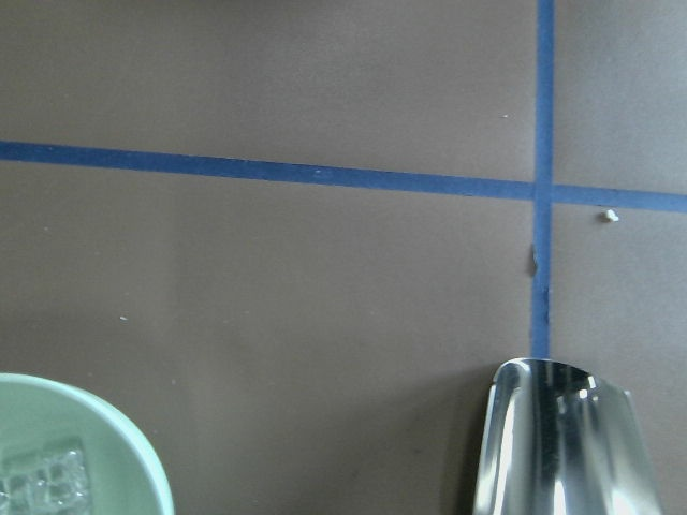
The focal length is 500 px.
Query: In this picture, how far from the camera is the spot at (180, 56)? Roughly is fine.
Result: The camera is 11 in from the spot at (180, 56).
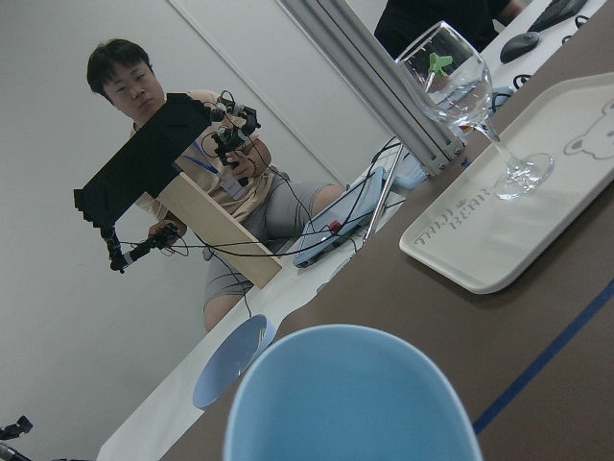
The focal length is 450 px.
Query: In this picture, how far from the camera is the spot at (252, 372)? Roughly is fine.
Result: The camera is 7 in from the spot at (252, 372).
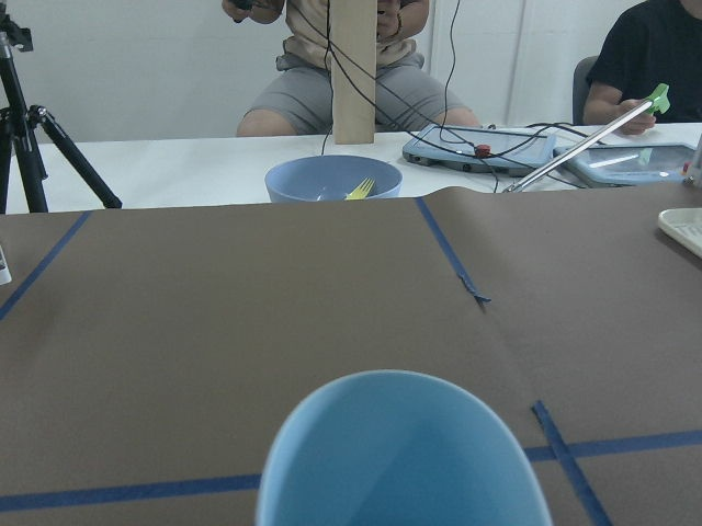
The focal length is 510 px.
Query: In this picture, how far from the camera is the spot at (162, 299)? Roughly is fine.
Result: The camera is 18 in from the spot at (162, 299).
